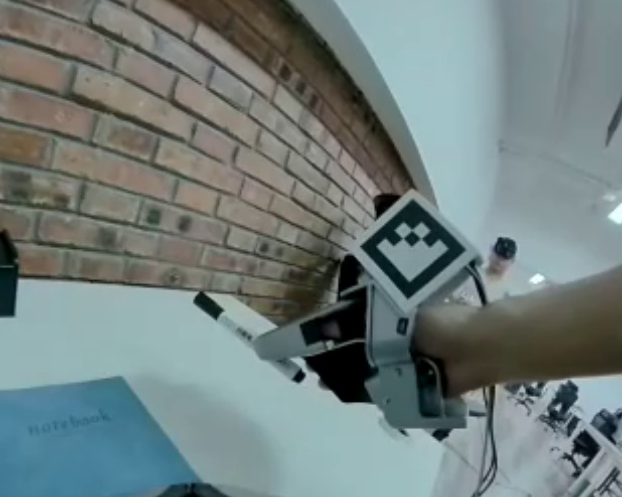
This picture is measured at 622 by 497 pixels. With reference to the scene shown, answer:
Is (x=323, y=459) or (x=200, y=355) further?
(x=200, y=355)

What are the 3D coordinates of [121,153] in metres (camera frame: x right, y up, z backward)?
(-0.299, 0.180, -0.458)

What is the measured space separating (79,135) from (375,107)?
858 mm

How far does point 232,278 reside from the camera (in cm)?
79.6

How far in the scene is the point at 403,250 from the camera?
0.728 feet

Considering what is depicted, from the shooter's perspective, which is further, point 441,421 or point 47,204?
point 47,204

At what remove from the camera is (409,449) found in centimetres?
43.3

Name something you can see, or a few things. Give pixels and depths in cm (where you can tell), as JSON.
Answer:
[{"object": "white marker", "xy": [246, 326]}, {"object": "blue notebook", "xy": [73, 449], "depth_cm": 13.5}]

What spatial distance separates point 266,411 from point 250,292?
564mm

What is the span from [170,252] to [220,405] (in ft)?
1.306

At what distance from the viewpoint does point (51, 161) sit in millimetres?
358

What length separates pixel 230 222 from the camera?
72.6cm

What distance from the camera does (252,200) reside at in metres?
0.769

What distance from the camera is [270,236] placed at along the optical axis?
0.875m

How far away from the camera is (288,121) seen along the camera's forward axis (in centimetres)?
79.7

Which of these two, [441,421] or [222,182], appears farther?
[222,182]

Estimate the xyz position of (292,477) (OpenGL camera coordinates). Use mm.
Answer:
(-1, -215, -246)

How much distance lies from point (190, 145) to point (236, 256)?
31.1cm
